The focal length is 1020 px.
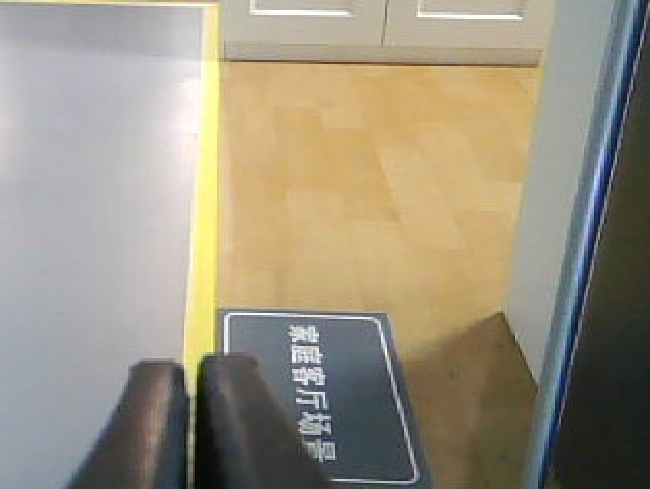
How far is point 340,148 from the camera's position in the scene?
2.53m

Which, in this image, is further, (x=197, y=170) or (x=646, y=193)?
(x=197, y=170)

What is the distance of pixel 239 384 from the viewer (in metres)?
0.11

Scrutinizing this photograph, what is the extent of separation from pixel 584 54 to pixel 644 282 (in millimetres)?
453

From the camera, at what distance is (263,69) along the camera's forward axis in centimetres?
300.6

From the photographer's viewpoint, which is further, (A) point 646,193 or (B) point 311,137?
(B) point 311,137

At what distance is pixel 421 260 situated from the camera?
2.08 meters

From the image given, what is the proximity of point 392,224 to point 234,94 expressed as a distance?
0.82m

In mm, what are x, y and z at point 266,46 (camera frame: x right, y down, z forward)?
(-175, -598, 3066)

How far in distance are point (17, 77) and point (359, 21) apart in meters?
1.02

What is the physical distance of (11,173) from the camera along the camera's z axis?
2280 millimetres

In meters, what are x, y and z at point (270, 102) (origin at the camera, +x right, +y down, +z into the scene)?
(-0.148, -0.388, 2.783)

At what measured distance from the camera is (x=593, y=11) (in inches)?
59.32

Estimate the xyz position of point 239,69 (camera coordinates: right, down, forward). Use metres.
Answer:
(-0.251, -0.518, 2.996)

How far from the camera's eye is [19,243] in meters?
2.00

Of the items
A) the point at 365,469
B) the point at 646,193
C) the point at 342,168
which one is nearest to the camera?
the point at 646,193

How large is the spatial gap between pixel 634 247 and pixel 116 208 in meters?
1.22

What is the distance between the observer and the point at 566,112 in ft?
5.33

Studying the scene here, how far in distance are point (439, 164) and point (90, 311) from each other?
1.01 meters

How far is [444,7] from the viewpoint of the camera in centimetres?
304.0

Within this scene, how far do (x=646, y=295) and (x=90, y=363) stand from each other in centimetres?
89.1

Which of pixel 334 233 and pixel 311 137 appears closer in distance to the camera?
pixel 334 233

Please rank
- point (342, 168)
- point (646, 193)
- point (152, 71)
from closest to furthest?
point (646, 193), point (342, 168), point (152, 71)
